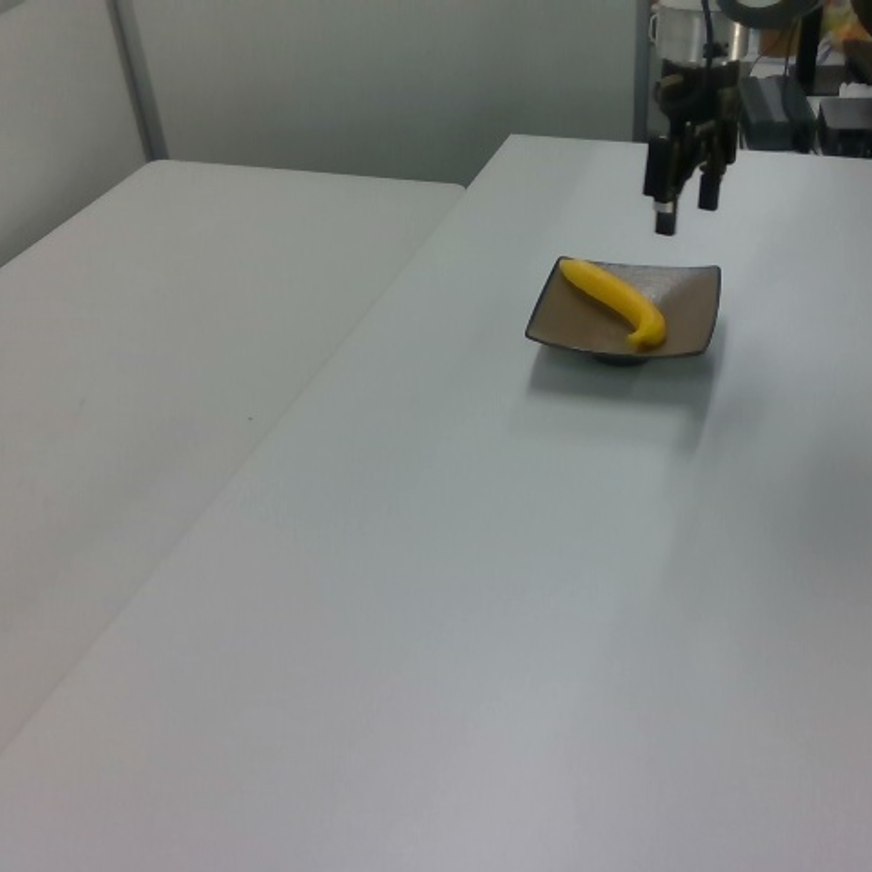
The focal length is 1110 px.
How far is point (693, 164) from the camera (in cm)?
111.3
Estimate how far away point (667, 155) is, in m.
1.08
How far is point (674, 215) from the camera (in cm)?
113.0
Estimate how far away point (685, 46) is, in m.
1.05
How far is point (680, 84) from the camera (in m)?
1.08
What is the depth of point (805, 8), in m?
0.92
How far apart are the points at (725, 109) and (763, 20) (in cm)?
15.9
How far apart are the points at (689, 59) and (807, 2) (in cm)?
15.9
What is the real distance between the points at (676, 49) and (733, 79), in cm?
6.6
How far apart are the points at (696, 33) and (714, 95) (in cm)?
6.4
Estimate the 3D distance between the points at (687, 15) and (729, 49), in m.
0.05
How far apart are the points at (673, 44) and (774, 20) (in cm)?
14.4
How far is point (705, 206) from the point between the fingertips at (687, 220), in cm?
4.4
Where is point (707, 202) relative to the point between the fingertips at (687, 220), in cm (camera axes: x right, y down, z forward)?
2.7, -2.5, 2.5
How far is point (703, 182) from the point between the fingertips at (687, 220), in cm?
5.2
